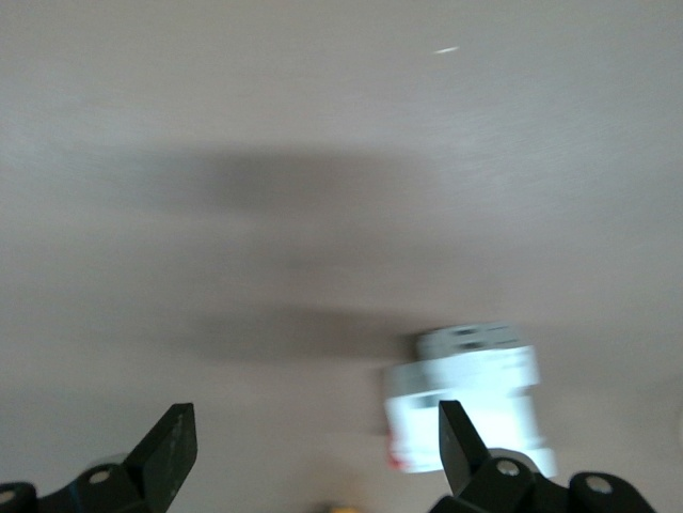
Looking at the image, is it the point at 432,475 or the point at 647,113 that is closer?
the point at 647,113

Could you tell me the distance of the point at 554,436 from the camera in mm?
237

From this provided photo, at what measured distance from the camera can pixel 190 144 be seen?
220 millimetres

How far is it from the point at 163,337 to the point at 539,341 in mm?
216

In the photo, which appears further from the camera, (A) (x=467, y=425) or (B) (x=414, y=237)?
(B) (x=414, y=237)

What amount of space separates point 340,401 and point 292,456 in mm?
50

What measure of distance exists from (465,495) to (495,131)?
0.17 m

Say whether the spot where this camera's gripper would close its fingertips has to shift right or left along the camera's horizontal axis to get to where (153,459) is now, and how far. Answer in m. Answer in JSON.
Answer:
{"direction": "left", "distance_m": 0.043}

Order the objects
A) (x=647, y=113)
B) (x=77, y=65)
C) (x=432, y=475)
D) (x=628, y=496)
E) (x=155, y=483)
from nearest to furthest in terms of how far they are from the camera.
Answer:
(x=628, y=496), (x=155, y=483), (x=647, y=113), (x=77, y=65), (x=432, y=475)

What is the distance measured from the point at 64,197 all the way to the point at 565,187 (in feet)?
0.89

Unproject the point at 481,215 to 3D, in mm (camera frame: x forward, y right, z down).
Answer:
(214, 72, -22)

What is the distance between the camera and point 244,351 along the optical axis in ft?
0.79

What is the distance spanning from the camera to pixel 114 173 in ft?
0.75

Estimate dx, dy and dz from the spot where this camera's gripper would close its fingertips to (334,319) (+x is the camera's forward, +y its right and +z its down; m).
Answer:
(0.070, 0.005, -0.026)

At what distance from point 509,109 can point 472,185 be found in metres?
0.04

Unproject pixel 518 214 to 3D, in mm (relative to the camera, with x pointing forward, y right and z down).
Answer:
(213, 90, -23)

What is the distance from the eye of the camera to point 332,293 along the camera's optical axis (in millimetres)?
230

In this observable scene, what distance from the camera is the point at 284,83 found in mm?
209

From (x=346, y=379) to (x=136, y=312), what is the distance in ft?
0.43

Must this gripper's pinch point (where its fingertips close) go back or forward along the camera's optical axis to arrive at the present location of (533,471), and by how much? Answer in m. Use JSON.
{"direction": "back", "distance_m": 0.061}

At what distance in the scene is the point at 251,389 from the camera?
0.811 feet

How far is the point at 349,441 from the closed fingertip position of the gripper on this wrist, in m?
0.10

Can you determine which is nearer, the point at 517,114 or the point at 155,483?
the point at 155,483

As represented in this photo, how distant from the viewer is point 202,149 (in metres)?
0.22

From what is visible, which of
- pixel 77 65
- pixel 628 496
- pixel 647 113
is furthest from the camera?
pixel 77 65

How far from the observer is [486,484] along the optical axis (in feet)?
0.32

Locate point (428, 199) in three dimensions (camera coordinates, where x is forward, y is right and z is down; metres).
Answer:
(0.215, 0.044, -0.031)
